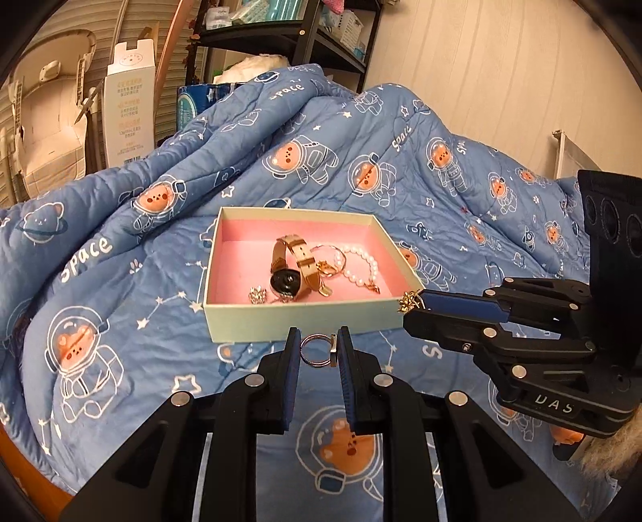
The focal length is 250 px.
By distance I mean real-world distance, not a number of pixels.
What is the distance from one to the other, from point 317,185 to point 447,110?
1192mm

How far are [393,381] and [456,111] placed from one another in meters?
1.468

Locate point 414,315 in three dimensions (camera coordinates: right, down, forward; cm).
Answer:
(5.0, 2.4, 12.4)

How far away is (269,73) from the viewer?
38.7 cm

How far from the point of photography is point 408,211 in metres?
0.440

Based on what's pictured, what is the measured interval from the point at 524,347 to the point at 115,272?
12.82 inches

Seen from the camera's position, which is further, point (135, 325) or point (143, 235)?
point (143, 235)

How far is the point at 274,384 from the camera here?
80mm

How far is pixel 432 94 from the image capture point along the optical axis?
98.5 cm

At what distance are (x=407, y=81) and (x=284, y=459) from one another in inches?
60.44

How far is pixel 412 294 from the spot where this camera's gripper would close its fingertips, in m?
0.060

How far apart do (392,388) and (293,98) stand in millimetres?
449

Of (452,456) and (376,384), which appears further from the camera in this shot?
(376,384)

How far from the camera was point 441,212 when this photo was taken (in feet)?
1.527

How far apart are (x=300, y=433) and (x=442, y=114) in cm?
147.6

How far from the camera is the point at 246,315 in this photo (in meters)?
0.175

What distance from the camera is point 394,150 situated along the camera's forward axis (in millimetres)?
405

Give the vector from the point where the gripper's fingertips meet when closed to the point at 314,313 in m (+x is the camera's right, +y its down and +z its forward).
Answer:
(-0.005, -0.001, 0.061)

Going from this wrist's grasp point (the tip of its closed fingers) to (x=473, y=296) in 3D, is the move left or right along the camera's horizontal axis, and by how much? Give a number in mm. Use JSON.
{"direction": "right", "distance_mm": 91}

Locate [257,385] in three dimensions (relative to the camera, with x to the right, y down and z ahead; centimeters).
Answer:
(-2.2, 3.9, 7.5)

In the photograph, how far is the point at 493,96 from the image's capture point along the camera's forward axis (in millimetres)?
827

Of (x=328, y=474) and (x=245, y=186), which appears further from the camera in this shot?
(x=245, y=186)

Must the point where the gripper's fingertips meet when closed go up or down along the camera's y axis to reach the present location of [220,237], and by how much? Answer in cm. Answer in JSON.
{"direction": "up", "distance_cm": 7.3}

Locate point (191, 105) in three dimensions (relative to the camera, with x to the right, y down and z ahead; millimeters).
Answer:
(-294, -376, 409)

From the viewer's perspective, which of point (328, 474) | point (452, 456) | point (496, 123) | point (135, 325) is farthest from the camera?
point (496, 123)

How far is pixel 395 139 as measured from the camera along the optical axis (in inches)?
15.78

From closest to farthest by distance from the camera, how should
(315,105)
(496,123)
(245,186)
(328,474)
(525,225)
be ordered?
(328,474) < (245,186) < (315,105) < (525,225) < (496,123)
